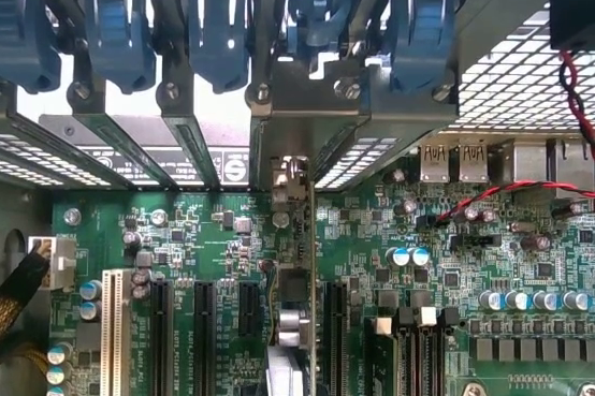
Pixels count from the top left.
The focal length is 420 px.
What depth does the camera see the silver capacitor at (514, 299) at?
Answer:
Approx. 19.6 centimetres.
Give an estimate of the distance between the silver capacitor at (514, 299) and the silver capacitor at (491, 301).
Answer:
Approx. 1.2 centimetres.
